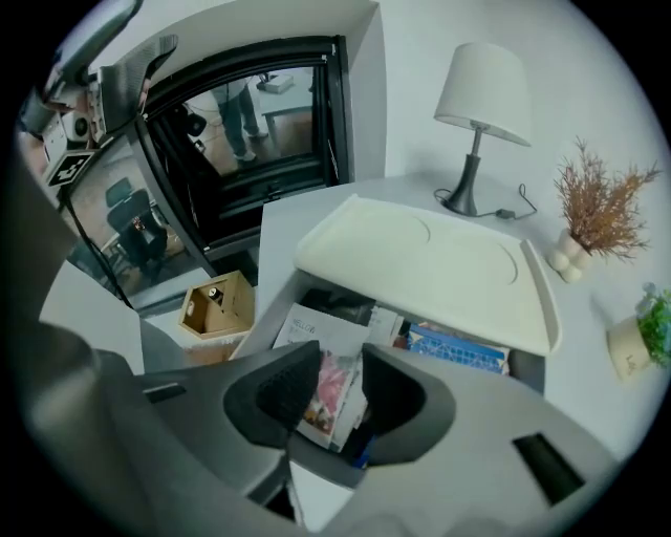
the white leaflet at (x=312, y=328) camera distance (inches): 5.1
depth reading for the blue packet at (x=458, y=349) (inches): 3.8
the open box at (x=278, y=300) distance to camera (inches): 5.1
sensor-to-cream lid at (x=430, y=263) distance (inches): 4.9
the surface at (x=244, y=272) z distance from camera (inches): 37.3
